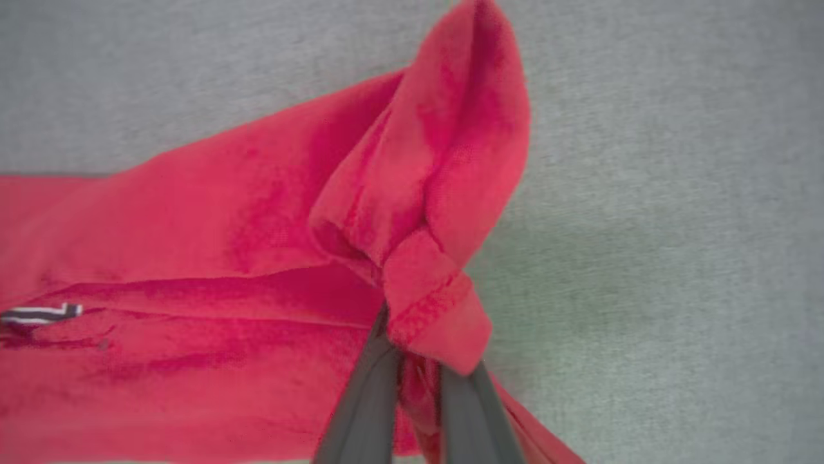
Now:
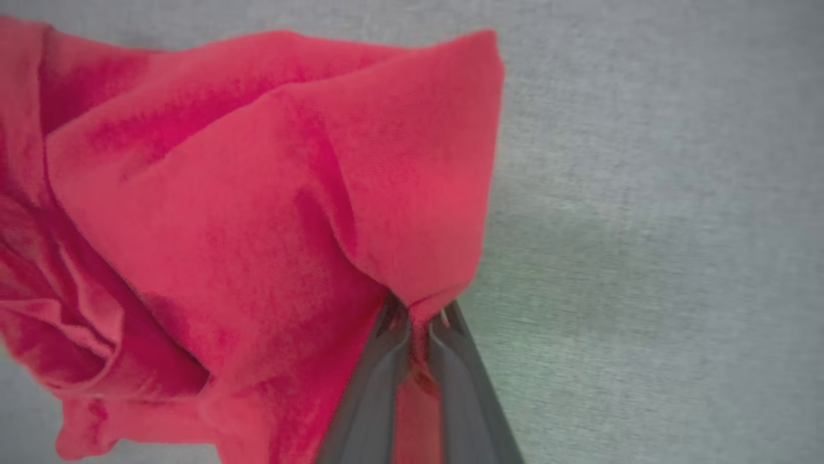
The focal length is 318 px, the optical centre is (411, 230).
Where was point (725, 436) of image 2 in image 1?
[527, 282]
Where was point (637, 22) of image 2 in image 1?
out of view
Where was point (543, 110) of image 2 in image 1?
[250, 41]
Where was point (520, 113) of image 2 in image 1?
[232, 51]
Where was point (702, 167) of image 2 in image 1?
[405, 33]
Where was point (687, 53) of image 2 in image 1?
out of view
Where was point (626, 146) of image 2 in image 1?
[329, 42]
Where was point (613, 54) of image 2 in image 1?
out of view
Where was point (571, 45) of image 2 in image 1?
out of view
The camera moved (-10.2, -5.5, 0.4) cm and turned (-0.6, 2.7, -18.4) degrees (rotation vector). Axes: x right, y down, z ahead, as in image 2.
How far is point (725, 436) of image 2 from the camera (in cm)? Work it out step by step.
In image 1: (527, 282)
Lens distortion: too large to triangulate
Depth by eye ≈ 12.7 cm
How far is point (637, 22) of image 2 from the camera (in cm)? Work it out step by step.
In image 1: out of view, so can't triangulate
Depth by eye ≈ 13.0 cm
